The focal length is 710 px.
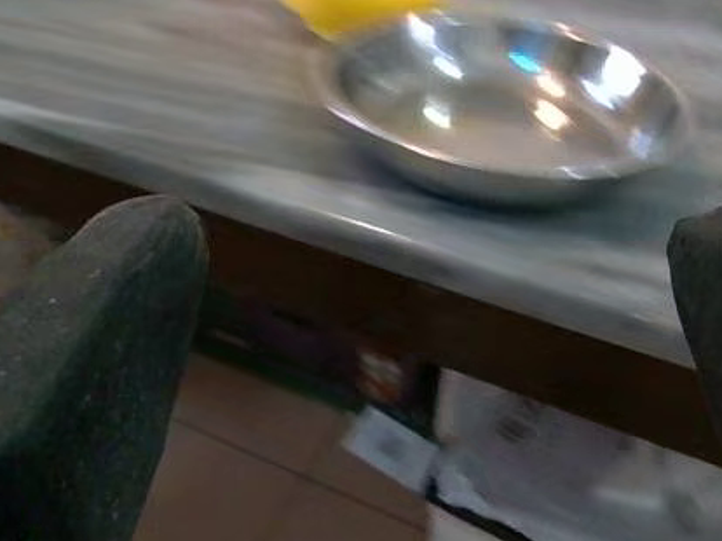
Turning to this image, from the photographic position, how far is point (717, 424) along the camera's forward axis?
8.7 cm

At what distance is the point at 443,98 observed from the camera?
35.4 cm

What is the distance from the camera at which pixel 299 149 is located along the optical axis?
1.086 ft

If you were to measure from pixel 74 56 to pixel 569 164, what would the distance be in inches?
10.76

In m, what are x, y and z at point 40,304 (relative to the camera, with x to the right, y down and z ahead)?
(-0.031, 0.003, 0.071)

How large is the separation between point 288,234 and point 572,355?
0.425 feet

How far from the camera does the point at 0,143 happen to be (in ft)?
1.19

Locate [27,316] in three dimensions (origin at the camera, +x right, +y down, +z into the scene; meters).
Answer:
(-0.031, 0.004, 0.069)

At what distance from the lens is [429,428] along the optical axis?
3.439 feet

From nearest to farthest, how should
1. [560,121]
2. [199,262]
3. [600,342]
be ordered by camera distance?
[199,262] < [600,342] < [560,121]

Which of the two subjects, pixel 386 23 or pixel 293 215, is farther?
pixel 386 23

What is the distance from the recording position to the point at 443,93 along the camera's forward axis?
0.36 meters

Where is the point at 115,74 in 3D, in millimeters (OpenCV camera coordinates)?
(-131, -105, 379)

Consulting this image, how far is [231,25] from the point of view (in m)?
0.45

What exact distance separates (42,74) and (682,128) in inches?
12.66

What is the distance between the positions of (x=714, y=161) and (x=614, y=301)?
0.13 metres

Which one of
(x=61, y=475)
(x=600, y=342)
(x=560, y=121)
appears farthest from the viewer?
(x=560, y=121)

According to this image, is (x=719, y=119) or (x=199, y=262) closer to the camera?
(x=199, y=262)

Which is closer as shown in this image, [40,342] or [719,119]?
[40,342]

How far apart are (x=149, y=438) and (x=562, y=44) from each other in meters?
0.34

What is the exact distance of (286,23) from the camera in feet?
1.49

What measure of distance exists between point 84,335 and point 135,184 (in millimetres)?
279

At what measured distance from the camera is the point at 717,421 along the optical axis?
0.286 ft
